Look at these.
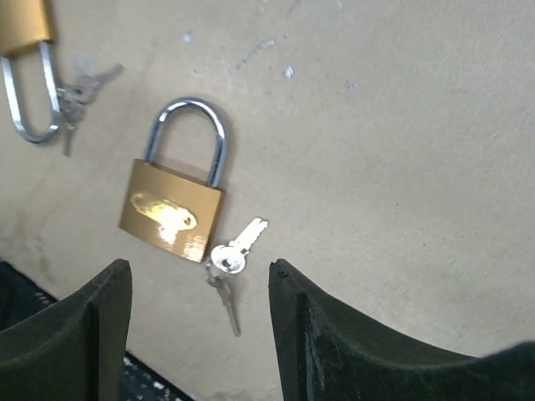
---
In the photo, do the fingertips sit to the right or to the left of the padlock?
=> Right.
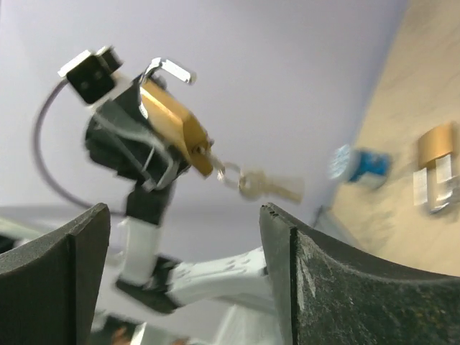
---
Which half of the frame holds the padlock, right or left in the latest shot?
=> Right.
